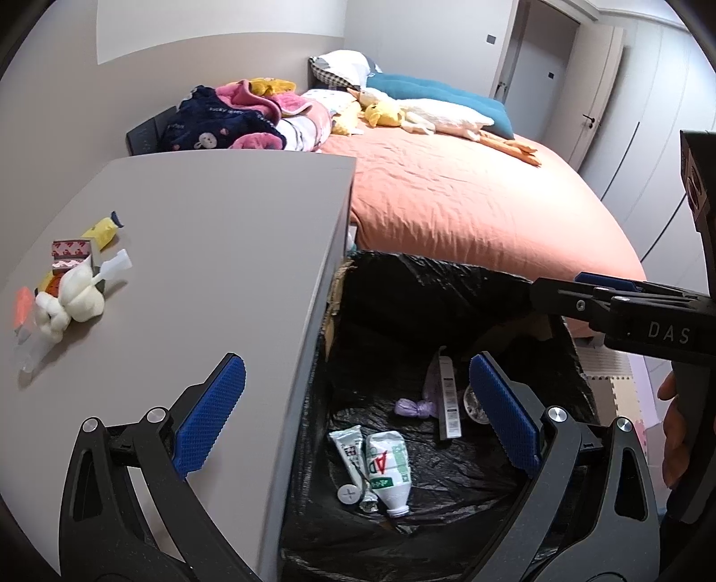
Operator: How far from the camera would you say the grey table located at 215,250 is? Round it. Answer in a sentence.
Robot: It's 0.22 m away.
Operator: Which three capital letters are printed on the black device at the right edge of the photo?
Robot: DAS
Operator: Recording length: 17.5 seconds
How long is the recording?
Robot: The recording is 17.5 seconds long.
Operator: Which object has the greater depth, the spot at 377,113 or the spot at 150,207? Answer in a sentence.
Robot: The more distant is the spot at 377,113.
Operator: Find the distance between the bin located at 448,286 and the camera. Round it. Tell me briefly.
Robot: Maybe 0.37 m.
Operator: Who's farther from the camera here, the spot at 299,130 or the spot at 164,301? Tell me briefly.
Robot: Looks like the spot at 299,130.
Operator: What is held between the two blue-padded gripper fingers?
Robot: Nothing, it's empty
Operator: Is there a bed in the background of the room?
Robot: Yes, there is a bed
